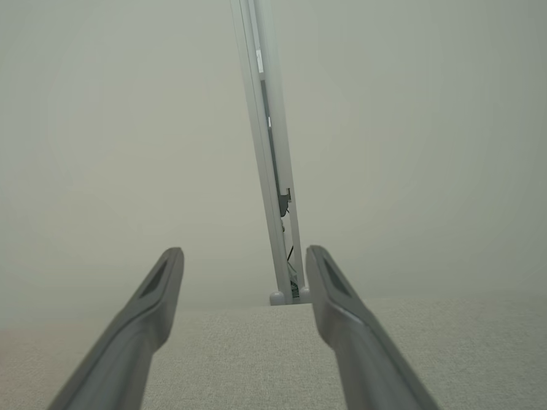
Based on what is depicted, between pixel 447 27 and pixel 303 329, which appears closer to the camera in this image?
pixel 303 329

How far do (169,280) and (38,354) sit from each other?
491 mm

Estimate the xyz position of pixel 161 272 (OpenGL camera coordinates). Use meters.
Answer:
(-0.034, -0.021, -0.089)

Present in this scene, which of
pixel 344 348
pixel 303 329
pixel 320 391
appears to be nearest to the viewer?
pixel 344 348

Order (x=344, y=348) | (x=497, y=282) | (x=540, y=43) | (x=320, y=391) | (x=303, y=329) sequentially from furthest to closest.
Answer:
(x=497, y=282)
(x=540, y=43)
(x=303, y=329)
(x=320, y=391)
(x=344, y=348)

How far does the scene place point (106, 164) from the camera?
0.684m

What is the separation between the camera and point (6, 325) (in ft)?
2.615

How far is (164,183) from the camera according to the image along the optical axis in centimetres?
69.3

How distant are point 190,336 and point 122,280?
1.467 ft

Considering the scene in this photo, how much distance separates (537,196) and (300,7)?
61.2cm

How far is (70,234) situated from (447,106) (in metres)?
0.904

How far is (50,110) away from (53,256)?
14.57 inches

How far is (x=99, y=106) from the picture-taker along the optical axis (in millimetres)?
655

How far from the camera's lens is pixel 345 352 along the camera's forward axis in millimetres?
75

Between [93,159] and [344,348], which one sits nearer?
[344,348]

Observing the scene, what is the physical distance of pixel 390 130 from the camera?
2.160ft

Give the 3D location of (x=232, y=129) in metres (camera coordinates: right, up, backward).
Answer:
(-0.089, 0.162, -0.665)

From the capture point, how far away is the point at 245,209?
70.5 cm

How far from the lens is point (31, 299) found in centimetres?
77.3

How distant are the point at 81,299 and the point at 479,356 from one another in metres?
0.872

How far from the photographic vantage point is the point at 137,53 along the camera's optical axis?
24.82 inches

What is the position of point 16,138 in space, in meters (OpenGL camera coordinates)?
(-0.613, 0.163, -0.671)

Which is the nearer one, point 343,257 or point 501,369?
point 501,369
